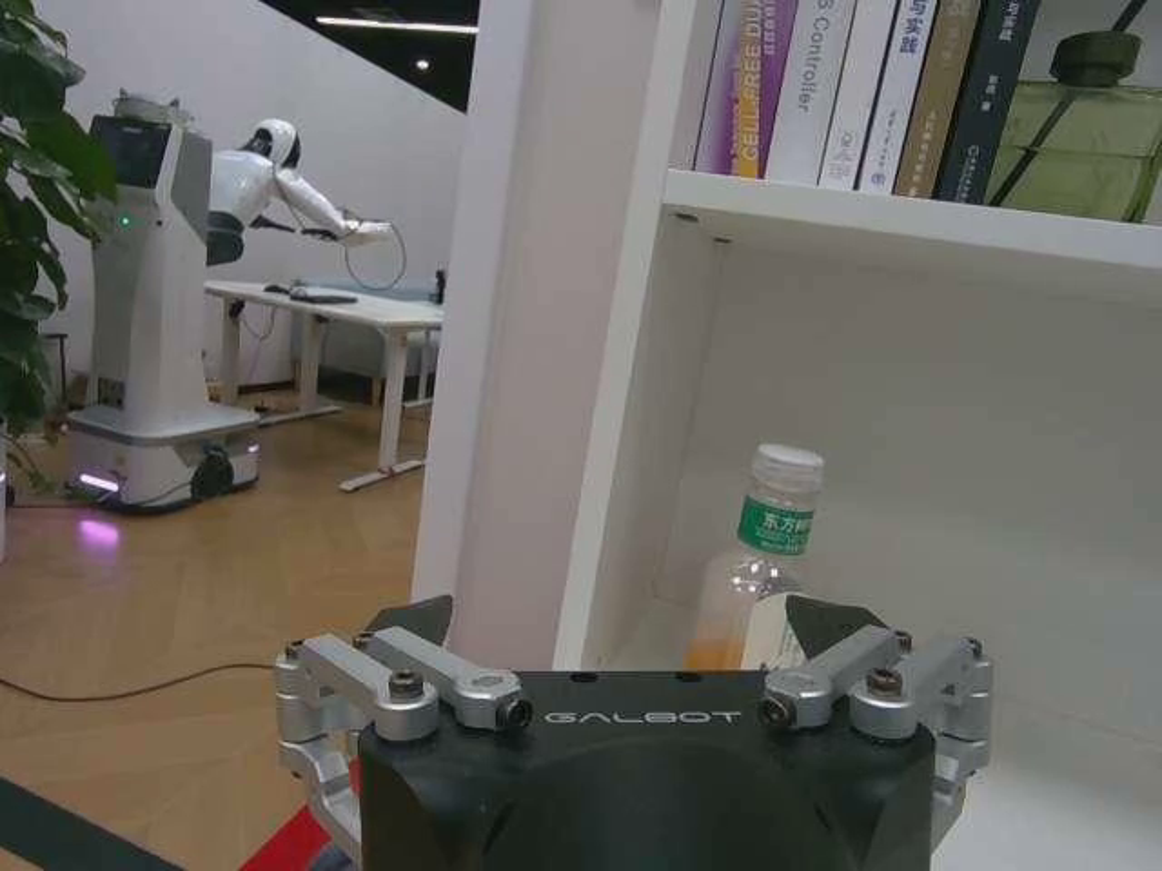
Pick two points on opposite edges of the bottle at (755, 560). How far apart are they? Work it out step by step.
Real size ~ 4.9 cm
Edges: (720, 553), (802, 571)
Size in pixels = sqrt((802 - 720)**2 + (571 - 553)**2) = 84 px
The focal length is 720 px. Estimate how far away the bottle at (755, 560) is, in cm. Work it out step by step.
Distance from the camera = focal length * real size / size in pixels = 720 * 4.9 / 84 = 42.0 cm
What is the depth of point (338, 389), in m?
4.594
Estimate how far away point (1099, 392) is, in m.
0.536
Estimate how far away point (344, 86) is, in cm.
442.8
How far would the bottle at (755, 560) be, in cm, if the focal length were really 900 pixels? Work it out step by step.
Distance from the camera = focal length * real size / size in pixels = 900 * 4.9 / 84 = 52.5 cm
